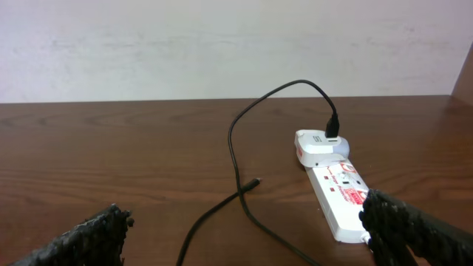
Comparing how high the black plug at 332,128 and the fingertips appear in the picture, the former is higher.
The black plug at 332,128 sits 284mm from the gripper's fingertips.
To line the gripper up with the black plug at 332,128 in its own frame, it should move 138mm to the right and 65mm down.
